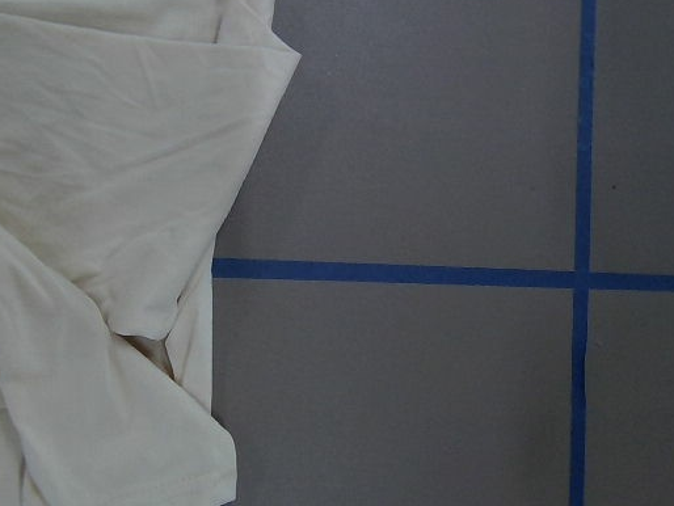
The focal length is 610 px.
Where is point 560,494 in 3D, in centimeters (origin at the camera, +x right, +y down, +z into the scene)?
(13.0, 14.1, 34.9)

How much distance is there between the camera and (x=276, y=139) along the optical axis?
0.319m

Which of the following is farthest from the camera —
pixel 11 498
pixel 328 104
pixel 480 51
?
pixel 480 51

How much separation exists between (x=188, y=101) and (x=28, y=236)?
100 millimetres

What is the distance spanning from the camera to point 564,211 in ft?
1.180

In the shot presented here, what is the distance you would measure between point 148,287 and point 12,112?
103 millimetres

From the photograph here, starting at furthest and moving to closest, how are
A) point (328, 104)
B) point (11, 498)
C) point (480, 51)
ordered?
1. point (480, 51)
2. point (328, 104)
3. point (11, 498)

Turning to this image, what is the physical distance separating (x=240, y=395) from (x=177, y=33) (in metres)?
0.184

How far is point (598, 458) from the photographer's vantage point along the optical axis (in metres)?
0.357

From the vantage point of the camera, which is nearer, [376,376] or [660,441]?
[376,376]

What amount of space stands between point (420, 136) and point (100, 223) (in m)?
0.173

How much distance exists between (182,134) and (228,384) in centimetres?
12.8

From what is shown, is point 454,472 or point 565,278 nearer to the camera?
point 454,472

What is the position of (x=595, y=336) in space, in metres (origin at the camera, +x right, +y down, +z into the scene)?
(0.154, 0.050, 0.361)

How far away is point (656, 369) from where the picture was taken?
37.1 centimetres

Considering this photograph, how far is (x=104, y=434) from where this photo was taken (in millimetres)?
290

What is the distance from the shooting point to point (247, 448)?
308 millimetres

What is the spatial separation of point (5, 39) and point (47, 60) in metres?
0.020

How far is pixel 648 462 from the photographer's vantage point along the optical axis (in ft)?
1.199

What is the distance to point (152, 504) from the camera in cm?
28.6

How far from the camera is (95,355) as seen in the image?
286 mm

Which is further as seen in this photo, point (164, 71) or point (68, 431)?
point (164, 71)

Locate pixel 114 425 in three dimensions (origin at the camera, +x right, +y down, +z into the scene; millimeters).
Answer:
(-107, 83, 291)
